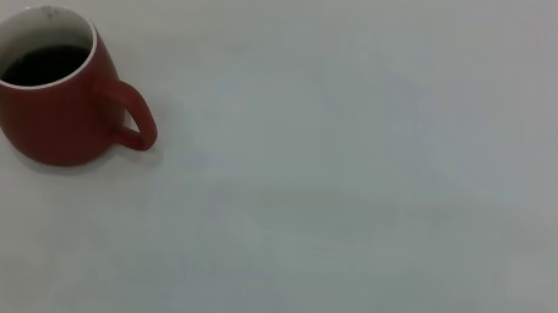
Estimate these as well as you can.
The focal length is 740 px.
> Tell me if the red cup would slide into a 5.5 inches opening without touching the sides. Answer in JSON.
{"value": true}
